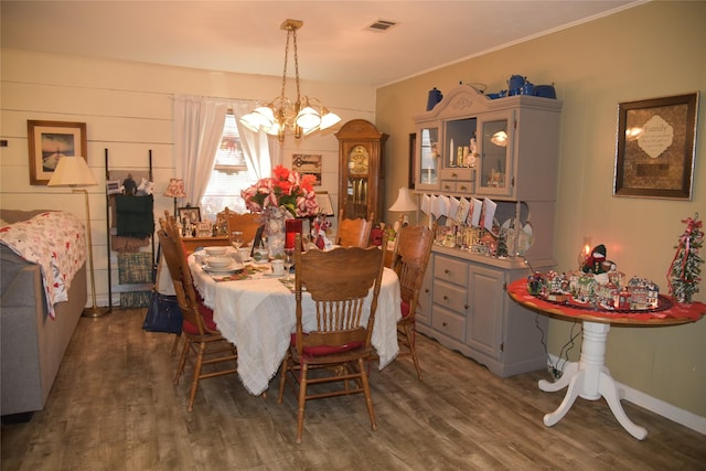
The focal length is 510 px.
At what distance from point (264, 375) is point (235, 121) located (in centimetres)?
356

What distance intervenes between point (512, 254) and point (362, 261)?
1.50m

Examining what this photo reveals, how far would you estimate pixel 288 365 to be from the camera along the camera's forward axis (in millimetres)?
3248

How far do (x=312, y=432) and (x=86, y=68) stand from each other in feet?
13.7

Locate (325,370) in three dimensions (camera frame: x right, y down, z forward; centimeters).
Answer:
(-20, 97, 368)

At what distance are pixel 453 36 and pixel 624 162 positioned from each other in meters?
1.59

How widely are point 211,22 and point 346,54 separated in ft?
4.25

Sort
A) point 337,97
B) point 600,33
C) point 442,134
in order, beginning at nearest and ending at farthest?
point 600,33 → point 442,134 → point 337,97

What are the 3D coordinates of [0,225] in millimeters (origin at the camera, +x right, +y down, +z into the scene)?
(-2635, -74, 3805)

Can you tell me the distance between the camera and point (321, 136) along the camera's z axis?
593cm

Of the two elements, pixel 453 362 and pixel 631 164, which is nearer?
pixel 631 164

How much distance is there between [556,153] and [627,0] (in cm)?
104

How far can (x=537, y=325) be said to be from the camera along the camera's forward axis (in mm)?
3748

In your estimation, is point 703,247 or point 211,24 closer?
point 703,247

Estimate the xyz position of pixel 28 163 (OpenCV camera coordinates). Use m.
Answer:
(-3.08, -0.68, 4.82)

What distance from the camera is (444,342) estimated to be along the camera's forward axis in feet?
13.7

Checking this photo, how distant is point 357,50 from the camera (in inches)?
172

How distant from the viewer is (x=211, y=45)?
14.3 ft

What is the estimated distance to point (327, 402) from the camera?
3.17 meters

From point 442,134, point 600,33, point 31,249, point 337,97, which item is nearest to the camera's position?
point 31,249

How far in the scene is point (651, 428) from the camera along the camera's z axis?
2904mm

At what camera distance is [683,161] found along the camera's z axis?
287 cm

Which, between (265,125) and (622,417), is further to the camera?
(265,125)
